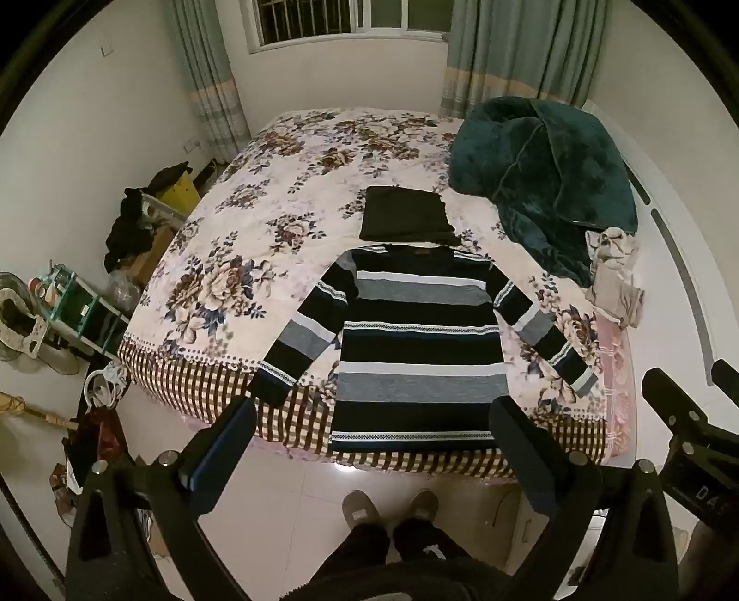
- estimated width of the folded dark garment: 28.5 centimetres
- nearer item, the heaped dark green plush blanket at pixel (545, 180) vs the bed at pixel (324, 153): the heaped dark green plush blanket
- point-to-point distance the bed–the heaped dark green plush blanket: 93.9 centimetres
